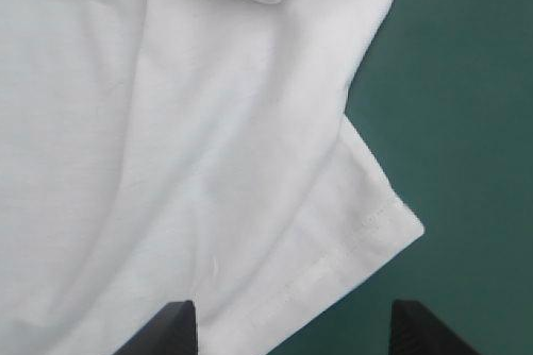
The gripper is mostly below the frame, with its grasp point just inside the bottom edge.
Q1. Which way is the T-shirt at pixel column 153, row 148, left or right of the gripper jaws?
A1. left

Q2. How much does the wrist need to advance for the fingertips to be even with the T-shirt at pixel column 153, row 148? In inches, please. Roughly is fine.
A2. about 6 inches

